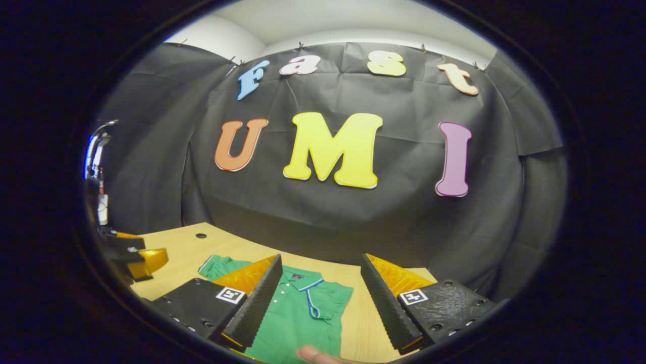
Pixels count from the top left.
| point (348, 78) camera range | 0.599 m. |
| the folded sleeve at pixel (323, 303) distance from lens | 0.324 m. |
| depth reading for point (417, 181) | 0.478 m. |
